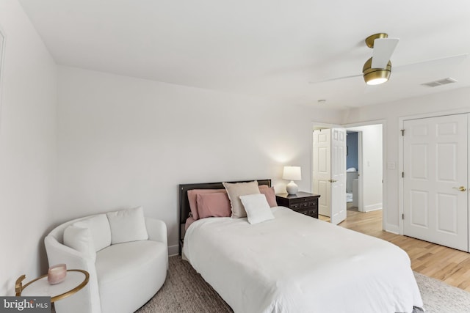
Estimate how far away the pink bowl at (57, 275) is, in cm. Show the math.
Opposite edges: (57, 264), (57, 283)
True span ≈ 13.1 cm
Span in pixels = 283 - 264 = 19 px
Focal length ≈ 230 px
Distance = focal length * true span / span in pixels = 230 * 13.1 / 19 = 158.6 cm
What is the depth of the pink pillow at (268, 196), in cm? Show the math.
Opposite edges: (265, 184), (271, 207)
True span ≈ 35.6 cm
Span in pixels = sqrt((271 - 265)^2 + (207 - 184)^2) = 24 px
Distance = focal length * true span / span in pixels = 230 * 35.6 / 24 = 341.2 cm
